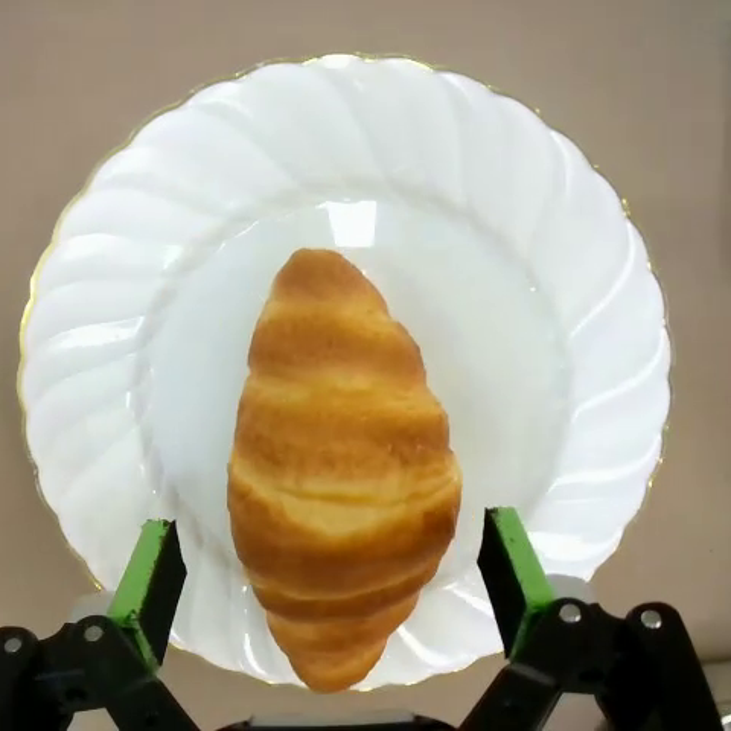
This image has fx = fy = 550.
Planning a pinch grasp on the golden-brown croissant bread: how wide is it? Tell me briefly.

From the image, the width of the golden-brown croissant bread is estimated at 6.5 cm.

What depth would a depth sensor at the camera report for the scalloped white plate? Tell me briefly.

From the viewpoint of this photo, the scalloped white plate is 16.2 cm away.

